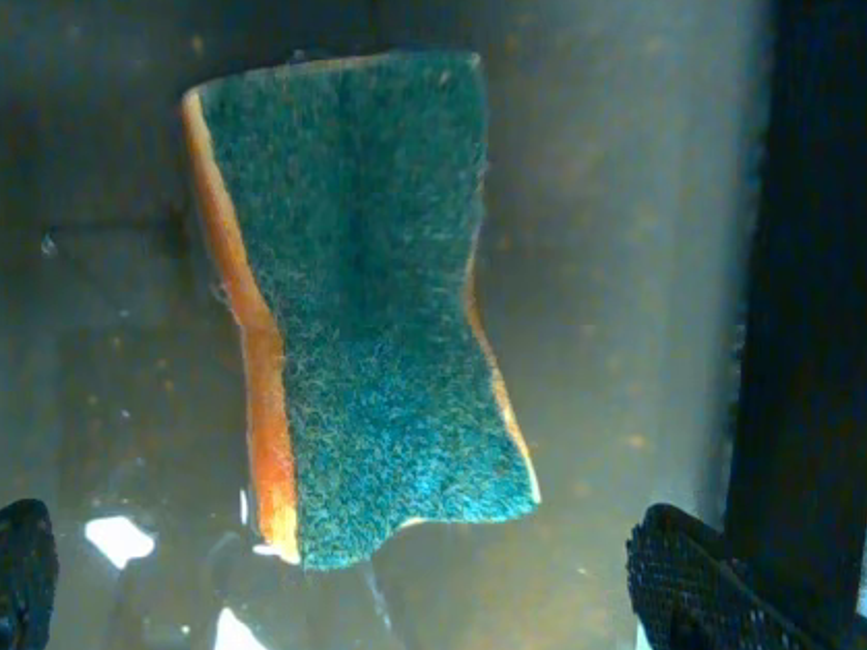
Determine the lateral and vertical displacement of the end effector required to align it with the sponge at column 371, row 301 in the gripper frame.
right: 0.006 m; up: 0.019 m
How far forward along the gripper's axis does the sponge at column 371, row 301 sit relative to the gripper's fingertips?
approximately 0.038 m
